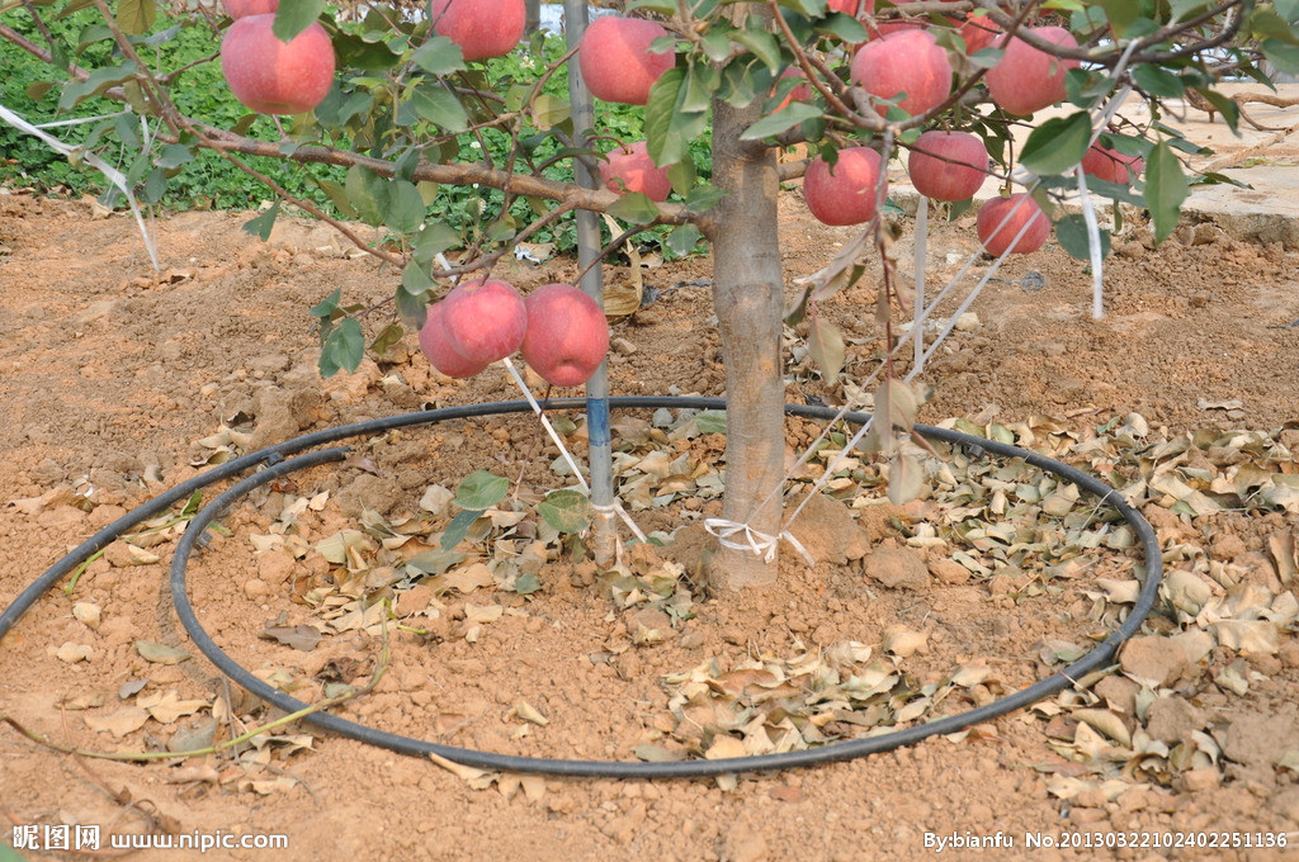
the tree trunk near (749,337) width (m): 0.05
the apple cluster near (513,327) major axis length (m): 0.15
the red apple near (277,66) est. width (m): 0.08
